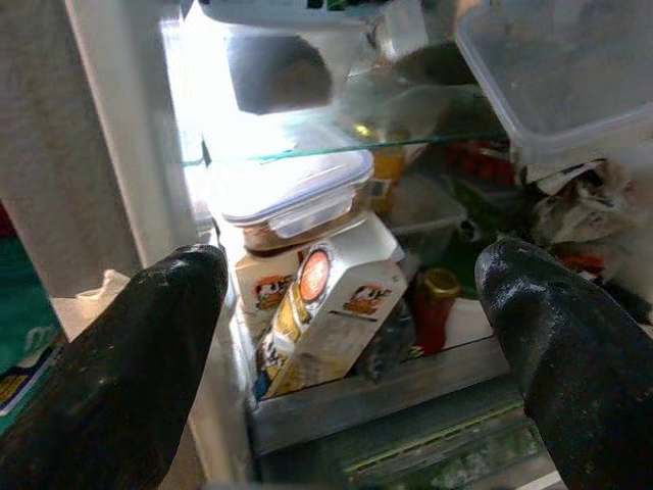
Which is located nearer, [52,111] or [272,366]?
[52,111]

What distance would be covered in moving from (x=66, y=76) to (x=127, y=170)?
0.023m

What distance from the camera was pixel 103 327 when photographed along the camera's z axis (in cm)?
6.5

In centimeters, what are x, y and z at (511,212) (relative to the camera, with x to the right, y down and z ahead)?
(21.4, -3.5, 48.5)

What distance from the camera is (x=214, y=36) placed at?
0.765 ft

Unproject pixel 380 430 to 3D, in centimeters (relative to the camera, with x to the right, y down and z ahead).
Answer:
(6.0, 22.0, 48.7)

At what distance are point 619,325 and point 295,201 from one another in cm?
26.6

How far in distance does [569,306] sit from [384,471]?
0.458 meters

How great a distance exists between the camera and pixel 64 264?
103mm

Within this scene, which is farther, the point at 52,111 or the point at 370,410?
the point at 370,410

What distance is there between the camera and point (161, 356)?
6.7 centimetres

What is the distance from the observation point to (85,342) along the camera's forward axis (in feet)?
0.205

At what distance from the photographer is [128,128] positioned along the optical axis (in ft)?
0.311

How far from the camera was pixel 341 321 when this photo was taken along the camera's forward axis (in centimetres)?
36.5

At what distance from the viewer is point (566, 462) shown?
0.218 ft

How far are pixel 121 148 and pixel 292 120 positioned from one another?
21.3 centimetres

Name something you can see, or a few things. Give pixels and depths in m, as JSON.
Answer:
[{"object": "small red-capped bottle", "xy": [437, 306], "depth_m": 0.417}, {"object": "juice carton", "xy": [328, 306], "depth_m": 0.352}]

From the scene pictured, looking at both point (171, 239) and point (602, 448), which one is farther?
point (171, 239)
